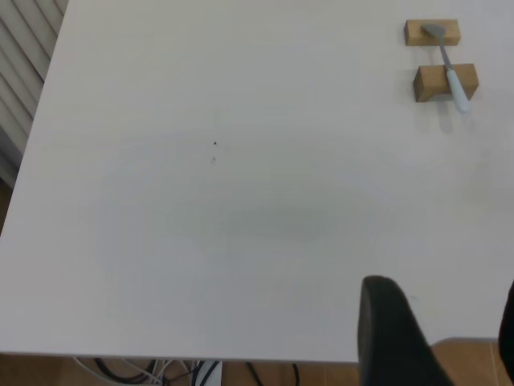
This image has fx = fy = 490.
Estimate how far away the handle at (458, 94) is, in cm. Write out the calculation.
Real size ≈ 5.3 cm
Edges: (447, 70), (466, 112)
Size in the image = √((466 - 447)² + (112 - 70)²) = 46 px
Distance from the camera = focal length × real size / size in the image = 490 × 5.3 / 46 = 56.5 cm
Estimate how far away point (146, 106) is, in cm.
58.7
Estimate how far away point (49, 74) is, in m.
0.616
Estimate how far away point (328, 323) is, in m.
0.463
